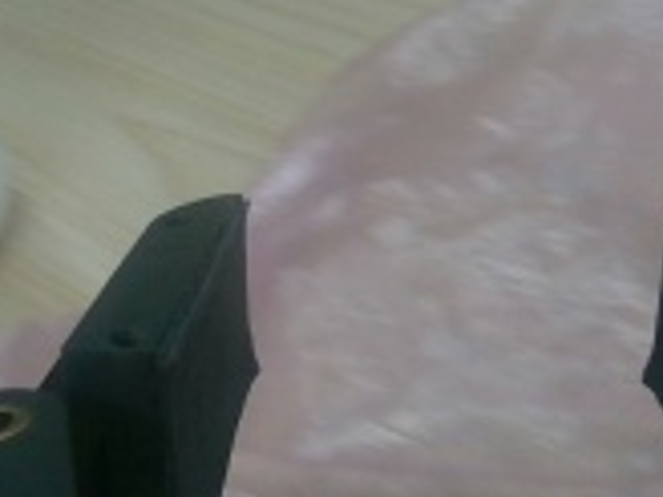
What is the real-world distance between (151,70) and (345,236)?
0.250ft

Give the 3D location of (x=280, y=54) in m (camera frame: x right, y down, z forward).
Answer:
(-0.013, -0.051, 0.229)

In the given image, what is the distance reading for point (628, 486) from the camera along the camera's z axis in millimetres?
155

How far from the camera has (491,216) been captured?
192 mm

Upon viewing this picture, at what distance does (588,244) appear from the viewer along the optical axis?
0.607 feet

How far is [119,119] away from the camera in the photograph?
22.2cm

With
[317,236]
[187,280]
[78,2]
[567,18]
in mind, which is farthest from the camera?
[78,2]

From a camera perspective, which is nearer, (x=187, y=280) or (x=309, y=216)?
(x=187, y=280)

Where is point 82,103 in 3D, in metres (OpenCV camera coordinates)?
(-0.063, -0.038, 0.227)

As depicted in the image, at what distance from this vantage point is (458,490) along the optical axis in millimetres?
159

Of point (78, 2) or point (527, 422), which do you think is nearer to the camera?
point (527, 422)

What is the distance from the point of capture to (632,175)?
0.194 meters

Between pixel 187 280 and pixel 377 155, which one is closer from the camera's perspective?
pixel 187 280

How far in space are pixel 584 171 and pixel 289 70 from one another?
7.9 centimetres

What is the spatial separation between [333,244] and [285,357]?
29 mm

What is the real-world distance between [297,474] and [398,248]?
5.3cm

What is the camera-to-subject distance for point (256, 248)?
7.68 inches

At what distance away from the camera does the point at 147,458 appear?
0.072 meters

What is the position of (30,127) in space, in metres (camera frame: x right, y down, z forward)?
(-0.076, -0.031, 0.224)

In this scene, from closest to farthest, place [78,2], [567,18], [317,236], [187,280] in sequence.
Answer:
[187,280], [317,236], [567,18], [78,2]

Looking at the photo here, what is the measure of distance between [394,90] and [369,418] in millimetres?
87

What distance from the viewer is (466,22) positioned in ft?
0.748
